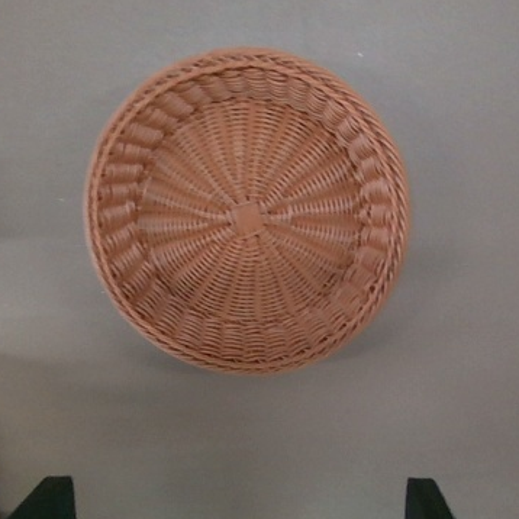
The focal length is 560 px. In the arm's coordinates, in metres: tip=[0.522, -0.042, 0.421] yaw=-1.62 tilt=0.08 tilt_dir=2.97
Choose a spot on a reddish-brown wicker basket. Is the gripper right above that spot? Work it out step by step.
Reddish-brown wicker basket: pixel (248, 190)
Where the gripper would land: (276, 257)
Error right in the image ≈ -0.025 m
Error up in the image ≈ 0.065 m
Image right, in the arm's axes = (cos(yaw), sin(yaw)) = (cos(-1.62), sin(-1.62)) = (-0.049, -0.999)
Image up, in the arm's axes = (-sin(yaw), cos(yaw)) = (0.999, -0.049)
Move = error right × image right + error up × image up = -0.025 × (-0.049, -0.999) + 0.065 × (0.999, -0.049) = (0.066, 0.022) m
Target = tip + move = (0.522, -0.042) + (0.066, 0.022) = (0.588, -0.020) m
Distance to move = √(0.066² + 0.022²) = 0.070 m
Lined up (within 0.02 m)? 0.070 ≥ 0.02, so no
